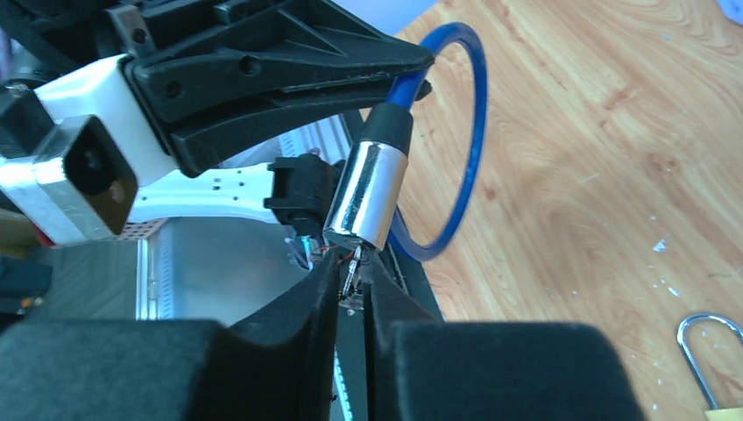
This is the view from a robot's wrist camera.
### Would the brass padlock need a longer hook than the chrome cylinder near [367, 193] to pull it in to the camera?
yes

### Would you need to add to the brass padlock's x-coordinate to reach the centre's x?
no

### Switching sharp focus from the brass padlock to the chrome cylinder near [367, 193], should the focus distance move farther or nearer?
nearer

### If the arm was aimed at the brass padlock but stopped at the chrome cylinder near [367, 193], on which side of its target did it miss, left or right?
left

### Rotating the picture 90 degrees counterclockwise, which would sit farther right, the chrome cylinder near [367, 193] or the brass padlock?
the brass padlock

